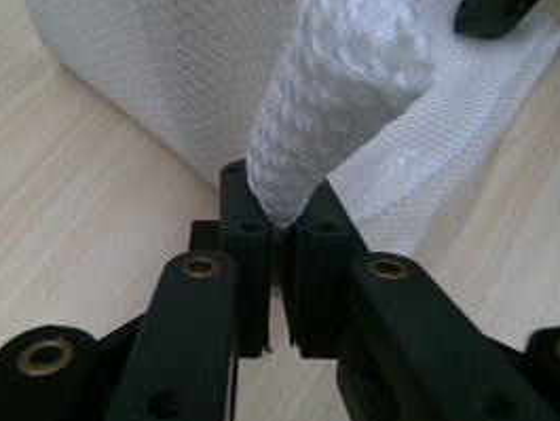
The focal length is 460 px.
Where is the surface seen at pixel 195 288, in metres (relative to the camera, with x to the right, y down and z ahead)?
(-0.013, 0.012, 0.070)

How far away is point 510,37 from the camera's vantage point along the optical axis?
0.233 m

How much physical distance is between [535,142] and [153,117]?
6.47 inches

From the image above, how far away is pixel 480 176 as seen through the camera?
0.201m

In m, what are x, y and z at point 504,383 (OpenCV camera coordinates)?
(0.025, 0.020, 0.055)

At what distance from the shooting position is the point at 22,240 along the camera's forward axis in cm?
17.7

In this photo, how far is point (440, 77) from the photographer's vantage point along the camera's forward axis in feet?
0.723

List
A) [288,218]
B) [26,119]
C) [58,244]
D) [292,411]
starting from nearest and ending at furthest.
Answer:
1. [288,218]
2. [292,411]
3. [58,244]
4. [26,119]

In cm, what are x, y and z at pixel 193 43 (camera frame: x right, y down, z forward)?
(-2.5, -4.9, 13.0)

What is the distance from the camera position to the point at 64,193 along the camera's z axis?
0.611ft

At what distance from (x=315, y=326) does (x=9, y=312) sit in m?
0.135

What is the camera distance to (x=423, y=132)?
0.670 ft

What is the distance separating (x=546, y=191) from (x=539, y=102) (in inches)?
1.86

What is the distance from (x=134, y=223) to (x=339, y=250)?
0.122 metres

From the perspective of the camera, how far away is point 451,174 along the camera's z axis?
0.198 meters

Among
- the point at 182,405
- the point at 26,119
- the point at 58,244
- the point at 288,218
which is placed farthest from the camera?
the point at 26,119

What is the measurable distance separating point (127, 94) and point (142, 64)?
2.3 centimetres

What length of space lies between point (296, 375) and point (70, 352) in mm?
113

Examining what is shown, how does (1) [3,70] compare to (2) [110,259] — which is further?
(1) [3,70]

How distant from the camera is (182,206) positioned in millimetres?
186

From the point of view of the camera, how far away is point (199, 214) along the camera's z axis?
18.5 centimetres

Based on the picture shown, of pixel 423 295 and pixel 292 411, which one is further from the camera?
pixel 292 411

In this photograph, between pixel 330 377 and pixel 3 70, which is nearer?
pixel 330 377
